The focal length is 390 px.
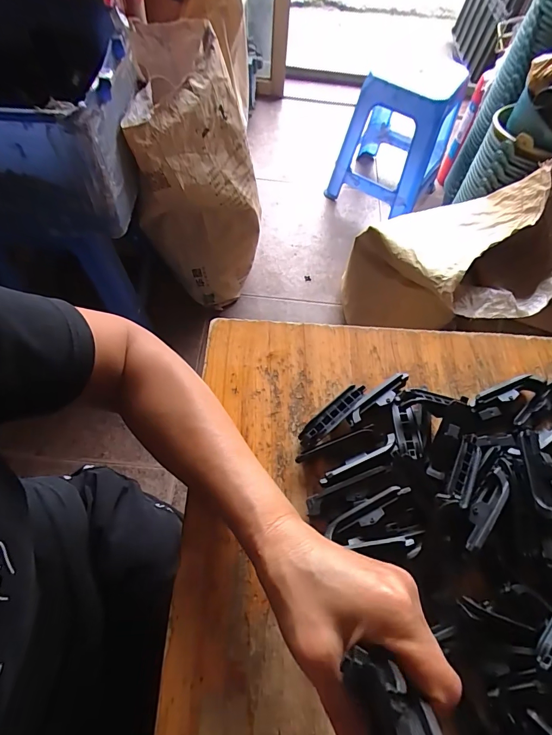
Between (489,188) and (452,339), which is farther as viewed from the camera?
(489,188)

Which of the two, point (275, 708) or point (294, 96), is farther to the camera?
point (294, 96)

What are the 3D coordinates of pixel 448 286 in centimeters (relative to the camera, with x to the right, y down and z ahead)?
(36.0, -16.9, 81.1)

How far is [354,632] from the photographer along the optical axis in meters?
0.186

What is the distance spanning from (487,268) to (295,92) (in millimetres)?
1326

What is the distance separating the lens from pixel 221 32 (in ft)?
2.921

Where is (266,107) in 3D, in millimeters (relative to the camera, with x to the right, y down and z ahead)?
(-42, -1149, 1715)

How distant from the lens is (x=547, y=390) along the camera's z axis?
36.0 cm

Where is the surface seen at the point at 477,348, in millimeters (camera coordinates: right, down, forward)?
(202, -19, 390)

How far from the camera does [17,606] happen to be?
0.231 metres

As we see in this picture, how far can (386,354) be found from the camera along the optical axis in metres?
0.383

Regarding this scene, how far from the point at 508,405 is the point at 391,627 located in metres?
0.244

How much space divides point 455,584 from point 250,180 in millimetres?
1031

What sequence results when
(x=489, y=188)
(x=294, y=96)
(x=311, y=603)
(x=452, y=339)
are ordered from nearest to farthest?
(x=311, y=603) < (x=452, y=339) < (x=489, y=188) < (x=294, y=96)

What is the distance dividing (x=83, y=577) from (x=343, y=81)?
87.12 inches

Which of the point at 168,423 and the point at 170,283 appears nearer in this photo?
the point at 168,423

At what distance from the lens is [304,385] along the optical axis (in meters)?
0.362

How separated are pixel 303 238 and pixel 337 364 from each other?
1290mm

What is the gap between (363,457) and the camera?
0.315 m

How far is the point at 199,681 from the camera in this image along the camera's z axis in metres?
0.256

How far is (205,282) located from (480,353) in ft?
3.086

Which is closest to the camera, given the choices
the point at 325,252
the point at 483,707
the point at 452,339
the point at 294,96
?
the point at 483,707

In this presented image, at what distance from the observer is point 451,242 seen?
1046 mm
